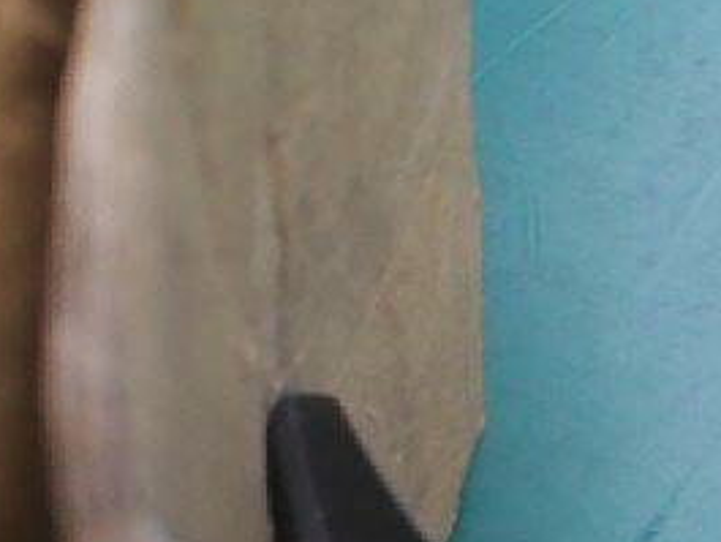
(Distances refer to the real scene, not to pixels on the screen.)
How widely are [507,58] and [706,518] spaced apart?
3.27 inches

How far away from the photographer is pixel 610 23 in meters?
0.241

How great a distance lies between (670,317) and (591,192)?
0.080 ft

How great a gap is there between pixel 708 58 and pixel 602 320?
0.050m

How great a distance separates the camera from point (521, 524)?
220 mm

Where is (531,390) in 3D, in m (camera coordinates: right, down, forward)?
(0.027, 0.019, 0.225)

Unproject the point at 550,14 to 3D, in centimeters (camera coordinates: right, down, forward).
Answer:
(3.4, -4.6, 24.3)

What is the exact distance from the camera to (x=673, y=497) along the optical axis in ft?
0.715

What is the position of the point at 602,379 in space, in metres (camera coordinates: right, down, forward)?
(0.038, 0.017, 0.224)

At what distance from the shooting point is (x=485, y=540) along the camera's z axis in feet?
0.725

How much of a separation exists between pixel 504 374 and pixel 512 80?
5.2 centimetres

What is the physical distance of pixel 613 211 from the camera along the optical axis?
23.2 centimetres

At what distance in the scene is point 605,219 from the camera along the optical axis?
23.2 centimetres

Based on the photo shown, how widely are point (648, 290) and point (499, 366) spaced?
0.027 m

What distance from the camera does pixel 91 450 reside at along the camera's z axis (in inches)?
3.02

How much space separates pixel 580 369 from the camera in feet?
0.739

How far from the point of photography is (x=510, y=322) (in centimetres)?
22.9
